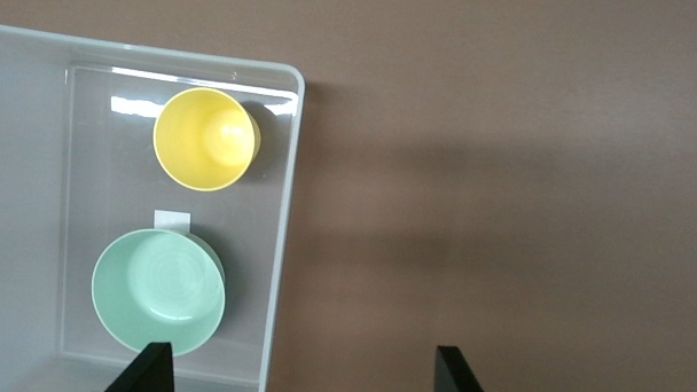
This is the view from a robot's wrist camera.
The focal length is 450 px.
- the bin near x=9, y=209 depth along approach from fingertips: 8 in
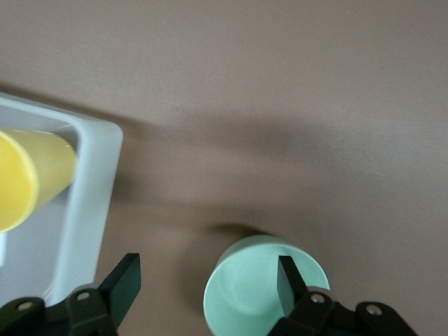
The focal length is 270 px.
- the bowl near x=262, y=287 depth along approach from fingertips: 5 in
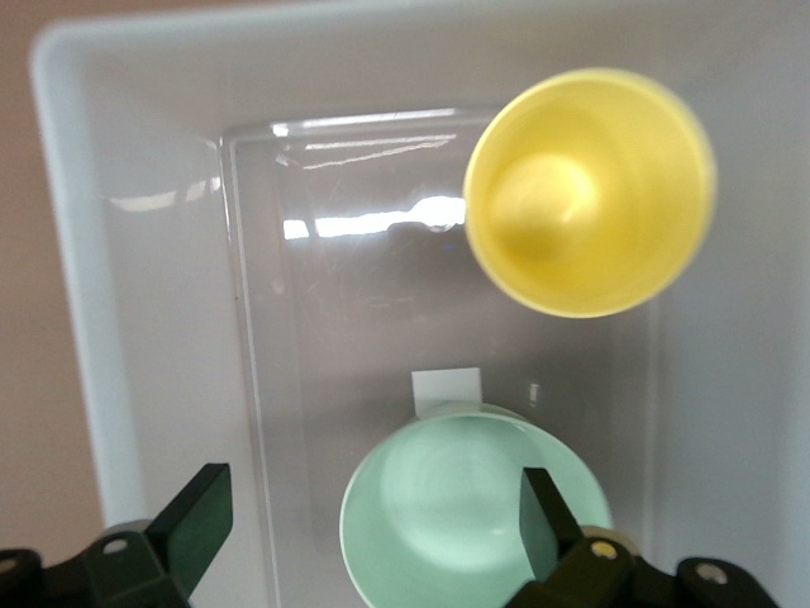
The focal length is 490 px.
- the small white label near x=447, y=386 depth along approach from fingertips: 4 in
